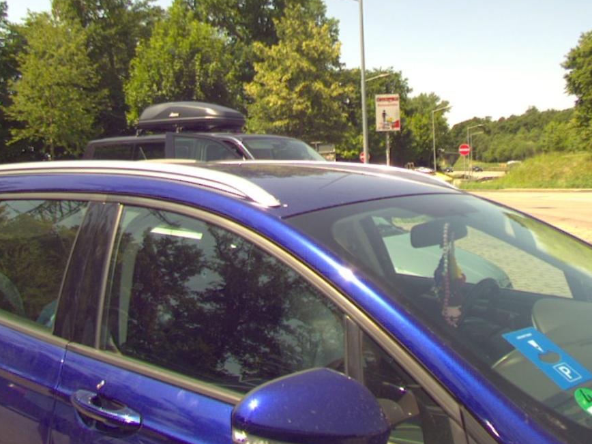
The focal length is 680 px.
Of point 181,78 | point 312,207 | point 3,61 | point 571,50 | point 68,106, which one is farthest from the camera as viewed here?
point 571,50

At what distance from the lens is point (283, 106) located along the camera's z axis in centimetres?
2497

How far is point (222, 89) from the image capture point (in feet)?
115

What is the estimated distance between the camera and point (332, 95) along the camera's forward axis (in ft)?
77.5

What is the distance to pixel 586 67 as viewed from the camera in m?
47.7

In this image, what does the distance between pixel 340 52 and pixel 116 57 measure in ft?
94.3

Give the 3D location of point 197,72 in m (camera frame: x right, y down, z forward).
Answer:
(-5.02, -7.33, 33.67)

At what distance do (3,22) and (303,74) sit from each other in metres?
27.0

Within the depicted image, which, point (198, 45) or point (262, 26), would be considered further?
point (262, 26)

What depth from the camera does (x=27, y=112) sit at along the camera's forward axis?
97.9 feet

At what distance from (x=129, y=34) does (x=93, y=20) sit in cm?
386

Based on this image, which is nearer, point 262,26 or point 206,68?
point 206,68

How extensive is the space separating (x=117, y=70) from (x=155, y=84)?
15.7 metres

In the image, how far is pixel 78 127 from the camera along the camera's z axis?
110ft

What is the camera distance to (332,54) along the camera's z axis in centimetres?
2391

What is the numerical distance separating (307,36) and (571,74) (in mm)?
32792

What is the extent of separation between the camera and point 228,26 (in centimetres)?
6817

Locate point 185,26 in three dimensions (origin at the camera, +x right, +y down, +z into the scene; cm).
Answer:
(-601, -1030, 3595)

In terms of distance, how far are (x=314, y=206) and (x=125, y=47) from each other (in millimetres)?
49598

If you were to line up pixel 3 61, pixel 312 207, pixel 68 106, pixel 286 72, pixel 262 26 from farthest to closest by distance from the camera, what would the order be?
pixel 262 26, pixel 3 61, pixel 68 106, pixel 286 72, pixel 312 207

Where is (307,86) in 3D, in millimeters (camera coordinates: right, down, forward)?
(364, -4583, 23496)

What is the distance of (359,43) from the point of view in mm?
26827

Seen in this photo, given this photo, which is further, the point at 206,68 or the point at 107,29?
the point at 107,29
